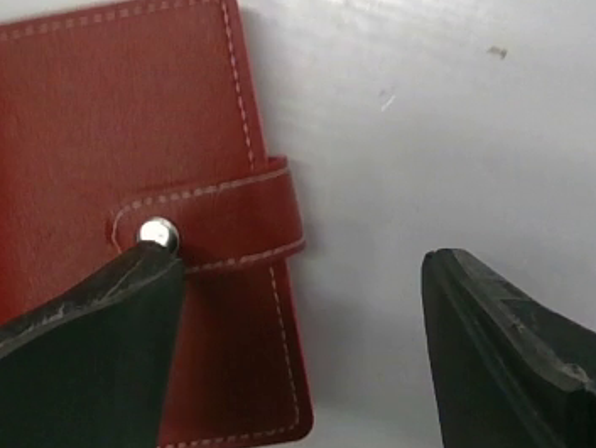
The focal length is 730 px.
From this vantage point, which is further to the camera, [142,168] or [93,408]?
[142,168]

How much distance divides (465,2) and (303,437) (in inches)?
4.30

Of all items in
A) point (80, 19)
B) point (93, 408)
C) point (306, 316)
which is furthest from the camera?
point (306, 316)

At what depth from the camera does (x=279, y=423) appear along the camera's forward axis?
17.5 centimetres

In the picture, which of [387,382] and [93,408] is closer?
[93,408]

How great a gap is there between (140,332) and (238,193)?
4.5 cm

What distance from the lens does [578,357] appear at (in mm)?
88

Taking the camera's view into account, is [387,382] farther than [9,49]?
Yes

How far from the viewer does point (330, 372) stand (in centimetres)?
18.5

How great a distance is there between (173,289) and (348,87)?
63 mm

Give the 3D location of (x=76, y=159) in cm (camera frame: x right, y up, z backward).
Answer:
(-5.0, 1.5, -16.4)

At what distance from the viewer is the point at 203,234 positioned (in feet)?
0.537

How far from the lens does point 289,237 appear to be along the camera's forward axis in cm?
16.4

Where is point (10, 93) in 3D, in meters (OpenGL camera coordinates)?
(-0.064, 0.029, -0.162)

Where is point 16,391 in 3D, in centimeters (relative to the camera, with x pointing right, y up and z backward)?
(-2.9, -1.7, -7.7)

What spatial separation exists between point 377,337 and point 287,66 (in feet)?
0.228

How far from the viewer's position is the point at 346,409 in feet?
0.612

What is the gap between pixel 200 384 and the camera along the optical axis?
0.173m

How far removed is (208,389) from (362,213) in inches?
2.16

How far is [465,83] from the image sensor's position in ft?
0.552

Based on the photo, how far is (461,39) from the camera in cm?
16.6

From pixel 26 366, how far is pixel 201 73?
3.57 inches

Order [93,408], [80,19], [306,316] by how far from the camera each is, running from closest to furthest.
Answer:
[93,408], [80,19], [306,316]
